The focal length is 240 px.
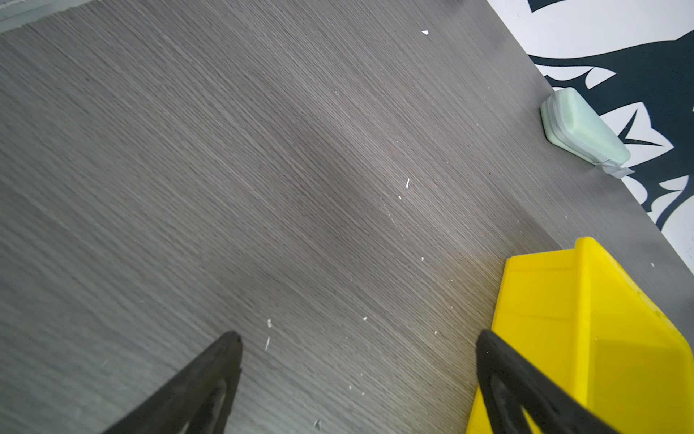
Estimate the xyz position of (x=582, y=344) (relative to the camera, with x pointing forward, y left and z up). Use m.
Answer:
(0.162, -0.157, -0.082)

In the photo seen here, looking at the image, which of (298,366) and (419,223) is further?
(419,223)

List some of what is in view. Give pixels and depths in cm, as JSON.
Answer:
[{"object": "bin", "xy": [601, 338], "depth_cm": 27.2}]

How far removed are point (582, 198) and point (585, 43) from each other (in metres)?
0.263

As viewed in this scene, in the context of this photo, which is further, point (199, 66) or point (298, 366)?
point (199, 66)

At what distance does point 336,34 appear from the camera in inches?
9.38

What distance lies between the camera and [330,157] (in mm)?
201

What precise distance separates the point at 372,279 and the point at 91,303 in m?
0.162

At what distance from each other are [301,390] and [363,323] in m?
0.056

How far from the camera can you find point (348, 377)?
0.164m

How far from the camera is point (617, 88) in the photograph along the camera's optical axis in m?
0.443

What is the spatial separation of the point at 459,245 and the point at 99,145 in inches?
10.99

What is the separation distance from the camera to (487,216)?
10.51 inches

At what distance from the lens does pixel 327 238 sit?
0.182 metres

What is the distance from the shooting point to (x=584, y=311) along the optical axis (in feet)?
0.570

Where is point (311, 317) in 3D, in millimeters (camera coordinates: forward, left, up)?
(164, 24, -65)

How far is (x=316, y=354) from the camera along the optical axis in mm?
159

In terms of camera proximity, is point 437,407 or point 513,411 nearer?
point 513,411
